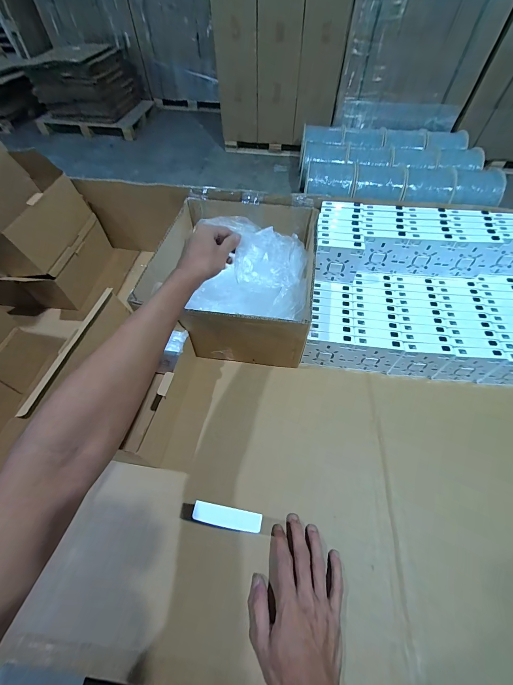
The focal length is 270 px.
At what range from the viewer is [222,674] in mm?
318

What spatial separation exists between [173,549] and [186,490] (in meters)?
0.074

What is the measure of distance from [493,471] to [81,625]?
2.137ft

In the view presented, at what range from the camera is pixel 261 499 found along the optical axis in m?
0.423

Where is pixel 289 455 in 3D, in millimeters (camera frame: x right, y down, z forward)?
(56, 194, 467)

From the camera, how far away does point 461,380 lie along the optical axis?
20.99 inches

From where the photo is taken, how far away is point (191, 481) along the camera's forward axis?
1.418ft

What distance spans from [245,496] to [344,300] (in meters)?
0.395

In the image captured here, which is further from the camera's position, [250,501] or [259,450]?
[259,450]

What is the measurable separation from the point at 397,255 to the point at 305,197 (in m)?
0.227

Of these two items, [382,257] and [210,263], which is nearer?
[210,263]

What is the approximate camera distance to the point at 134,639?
13.05 inches

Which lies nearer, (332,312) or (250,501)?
(250,501)

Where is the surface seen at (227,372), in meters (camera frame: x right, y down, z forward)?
(-0.059, 0.060, 0.547)

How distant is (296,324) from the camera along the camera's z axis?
1.413ft

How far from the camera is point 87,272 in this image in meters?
0.653

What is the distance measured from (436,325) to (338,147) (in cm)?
234.8

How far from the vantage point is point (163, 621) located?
343 millimetres

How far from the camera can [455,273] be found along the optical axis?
0.567 meters

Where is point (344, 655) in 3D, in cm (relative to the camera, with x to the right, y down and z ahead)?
(10.4, 37.1, 32.3)

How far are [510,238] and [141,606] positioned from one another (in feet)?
2.756
